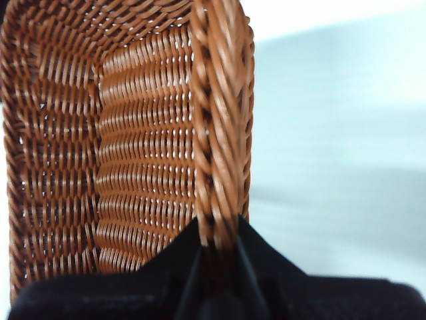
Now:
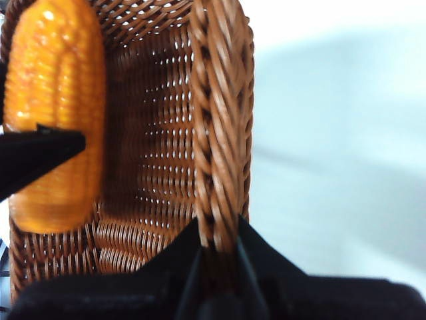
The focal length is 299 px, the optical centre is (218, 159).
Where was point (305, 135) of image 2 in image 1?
hidden
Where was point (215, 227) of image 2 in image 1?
moved
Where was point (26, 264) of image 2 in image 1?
moved
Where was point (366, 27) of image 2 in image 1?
hidden
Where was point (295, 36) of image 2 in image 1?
hidden
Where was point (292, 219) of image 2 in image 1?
hidden
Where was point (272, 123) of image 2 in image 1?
hidden
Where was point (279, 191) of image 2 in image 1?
hidden
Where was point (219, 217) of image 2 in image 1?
moved
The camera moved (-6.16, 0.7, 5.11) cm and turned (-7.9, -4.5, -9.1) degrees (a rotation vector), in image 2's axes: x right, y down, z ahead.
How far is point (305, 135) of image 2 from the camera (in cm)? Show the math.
Same point in image 1: hidden, so can't triangulate
Depth by eye ≈ 28.8 cm
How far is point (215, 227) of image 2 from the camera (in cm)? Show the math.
Same point in image 1: it moved, so can't triangulate
Depth by eye ≈ 10.2 cm
